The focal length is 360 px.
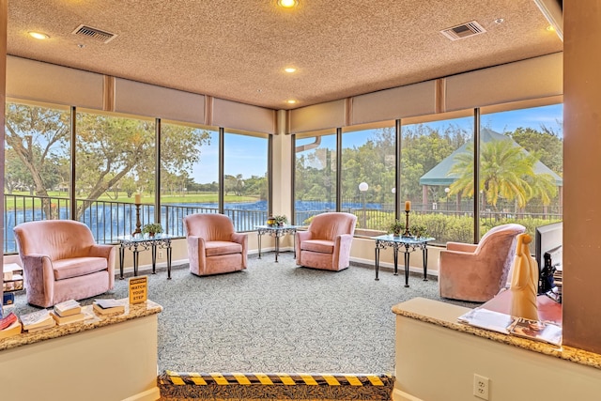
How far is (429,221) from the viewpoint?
5.49 meters

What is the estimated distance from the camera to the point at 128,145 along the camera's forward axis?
5602mm

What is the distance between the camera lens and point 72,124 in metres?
4.89

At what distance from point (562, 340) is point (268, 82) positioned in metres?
4.69

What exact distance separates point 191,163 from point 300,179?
2172 mm

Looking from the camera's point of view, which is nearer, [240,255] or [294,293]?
[294,293]

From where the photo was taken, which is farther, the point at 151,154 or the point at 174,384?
the point at 151,154

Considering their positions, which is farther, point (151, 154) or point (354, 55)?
point (151, 154)

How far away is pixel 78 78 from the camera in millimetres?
4770

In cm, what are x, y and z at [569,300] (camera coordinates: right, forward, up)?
(118, 160, -44)

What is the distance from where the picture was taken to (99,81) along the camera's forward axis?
493cm

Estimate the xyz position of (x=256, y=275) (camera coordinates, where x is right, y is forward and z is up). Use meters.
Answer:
(-0.62, 5.21, -1.07)

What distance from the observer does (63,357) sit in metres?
1.81

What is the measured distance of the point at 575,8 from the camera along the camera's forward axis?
1.58 meters

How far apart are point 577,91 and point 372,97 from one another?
14.6 feet

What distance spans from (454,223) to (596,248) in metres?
3.83

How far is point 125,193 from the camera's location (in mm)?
5648

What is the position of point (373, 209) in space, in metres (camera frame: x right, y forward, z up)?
(1.24, 6.21, -0.16)

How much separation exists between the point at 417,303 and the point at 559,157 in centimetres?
342

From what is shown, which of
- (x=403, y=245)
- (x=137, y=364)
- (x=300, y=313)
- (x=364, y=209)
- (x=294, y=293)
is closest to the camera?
(x=137, y=364)

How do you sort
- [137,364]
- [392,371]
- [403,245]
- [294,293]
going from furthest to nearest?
[403,245] → [294,293] → [392,371] → [137,364]

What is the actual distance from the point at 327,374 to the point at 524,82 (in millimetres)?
4048

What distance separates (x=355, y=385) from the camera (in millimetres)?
2283
